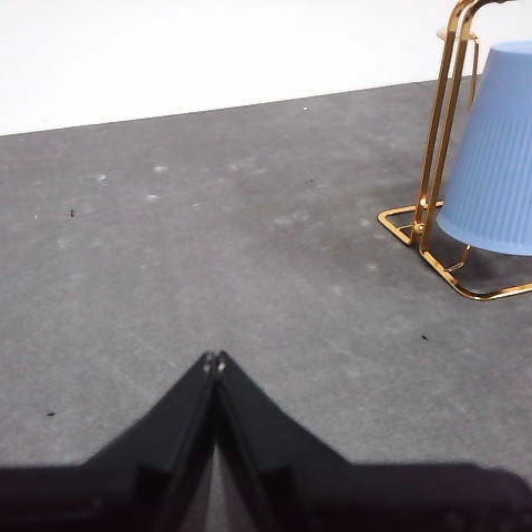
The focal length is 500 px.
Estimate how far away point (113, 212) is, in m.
0.471
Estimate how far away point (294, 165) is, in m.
0.531
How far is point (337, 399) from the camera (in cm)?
26.8
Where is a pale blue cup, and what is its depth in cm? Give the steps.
Position in the image: (502, 194)
Opposite edges: (498, 44), (498, 252)
Size in pixels = 252 - 44 = 208 px
True size ~ 11.3 cm
Distance = focal length * true size / size in pixels = 500 * 11.3 / 208 = 27.2 cm
